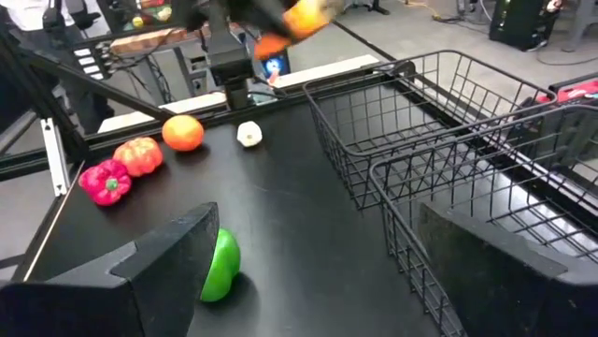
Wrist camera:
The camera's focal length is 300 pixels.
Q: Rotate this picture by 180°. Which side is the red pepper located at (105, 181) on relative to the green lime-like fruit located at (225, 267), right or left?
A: Right
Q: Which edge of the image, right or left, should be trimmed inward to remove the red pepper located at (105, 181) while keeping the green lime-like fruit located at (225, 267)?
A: Left
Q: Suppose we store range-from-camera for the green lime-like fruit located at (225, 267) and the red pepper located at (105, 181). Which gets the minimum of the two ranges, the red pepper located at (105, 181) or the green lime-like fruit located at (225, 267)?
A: The green lime-like fruit
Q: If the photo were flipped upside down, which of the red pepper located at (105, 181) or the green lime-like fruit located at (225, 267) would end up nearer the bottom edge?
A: The red pepper
